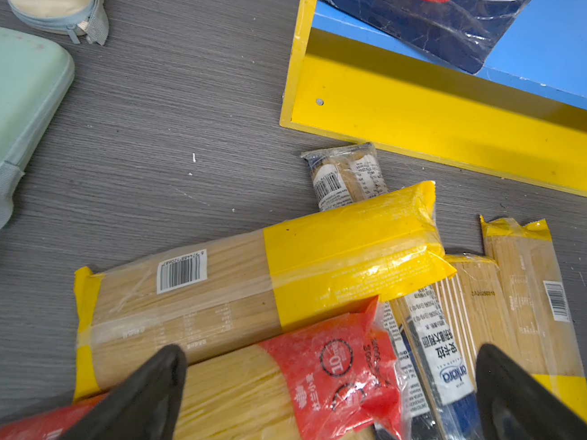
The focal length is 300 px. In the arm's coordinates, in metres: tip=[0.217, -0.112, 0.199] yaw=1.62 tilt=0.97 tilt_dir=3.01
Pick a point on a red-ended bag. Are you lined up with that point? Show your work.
Red-ended bag: at (257, 399)
Going straight down, the gripper lands at: (276, 362)
Error right in the image ~ -0.010 m
Error up in the image ~ -0.020 m
Image right, in the arm's axes = (cos(yaw), sin(yaw)) = (cos(1.62), sin(1.62)) = (-0.049, 0.999)
Image up, in the arm's axes = (-sin(yaw), cos(yaw)) = (-0.999, -0.049)
Move = error right * image right + error up * image up = -0.010 * (-0.049, 0.999) + (-0.020) * (-0.999, -0.049) = (0.020, -0.009) m
New position = tip + move = (0.217, -0.112) + (0.020, -0.009) = (0.237, -0.121) m
Length of the move = sqrt(0.020**2 + (-0.009)**2) = 0.022 m
Lined up (within 0.02 m)? 0.022 >= 0.02, so no
